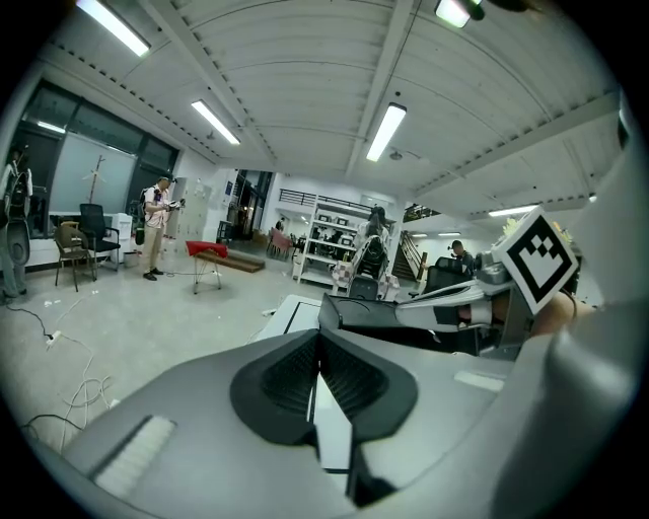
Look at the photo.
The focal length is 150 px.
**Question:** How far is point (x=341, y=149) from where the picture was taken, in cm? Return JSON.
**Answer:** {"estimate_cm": 266.9}

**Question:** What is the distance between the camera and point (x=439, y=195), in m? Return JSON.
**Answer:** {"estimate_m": 3.243}

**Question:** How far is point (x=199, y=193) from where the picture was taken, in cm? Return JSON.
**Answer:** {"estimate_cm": 293.3}

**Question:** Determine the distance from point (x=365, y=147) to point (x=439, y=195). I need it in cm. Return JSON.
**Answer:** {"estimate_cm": 244.7}

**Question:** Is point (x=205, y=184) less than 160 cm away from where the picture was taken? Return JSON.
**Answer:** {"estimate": false}

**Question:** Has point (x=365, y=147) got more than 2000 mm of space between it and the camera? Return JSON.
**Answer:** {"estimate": true}

